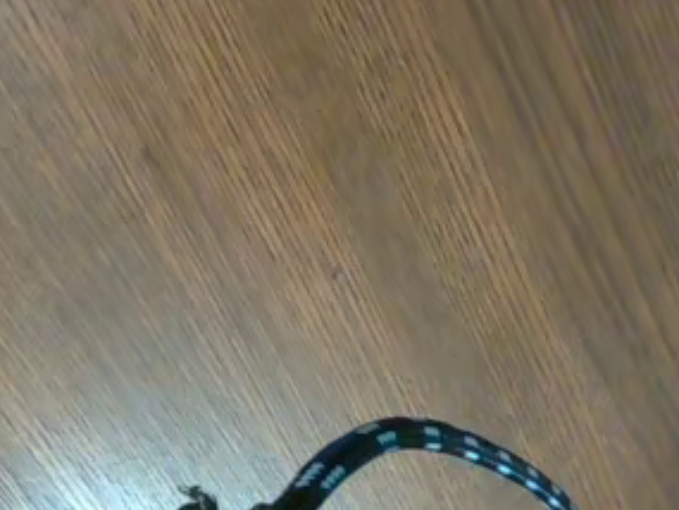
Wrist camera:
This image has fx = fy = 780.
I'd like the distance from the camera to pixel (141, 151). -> 0.216 m
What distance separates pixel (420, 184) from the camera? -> 0.228 m
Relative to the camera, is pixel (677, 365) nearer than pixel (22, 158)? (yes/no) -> No
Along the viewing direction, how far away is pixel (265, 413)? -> 0.245 m
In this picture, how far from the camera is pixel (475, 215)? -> 0.233 m
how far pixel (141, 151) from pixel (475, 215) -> 0.098 m
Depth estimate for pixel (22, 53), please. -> 0.205 m
